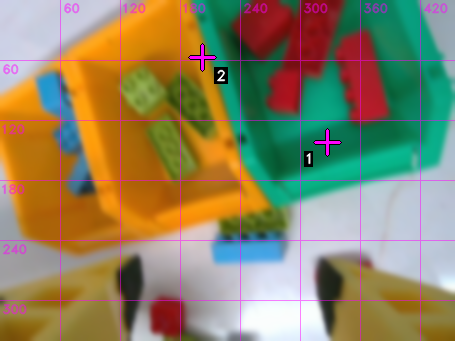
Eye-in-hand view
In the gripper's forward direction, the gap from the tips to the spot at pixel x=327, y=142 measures 156 millimetres.
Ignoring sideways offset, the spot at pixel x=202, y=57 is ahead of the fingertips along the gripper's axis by 139 millimetres.
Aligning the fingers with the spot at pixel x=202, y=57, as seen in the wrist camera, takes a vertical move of 55 millimetres up.
